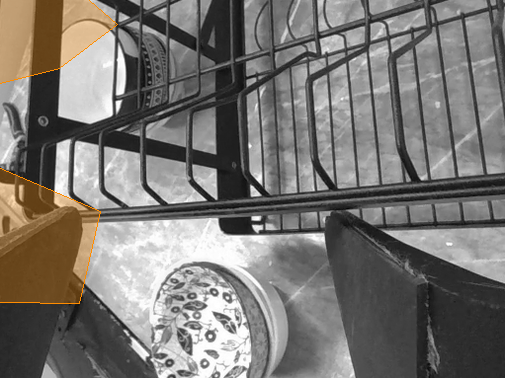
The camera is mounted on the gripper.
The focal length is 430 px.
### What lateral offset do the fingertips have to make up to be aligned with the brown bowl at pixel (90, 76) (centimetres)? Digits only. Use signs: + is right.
-12.1

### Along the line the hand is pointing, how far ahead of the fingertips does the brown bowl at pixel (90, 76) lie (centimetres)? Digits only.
25.2

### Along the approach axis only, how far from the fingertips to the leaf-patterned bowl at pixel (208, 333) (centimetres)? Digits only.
5.0

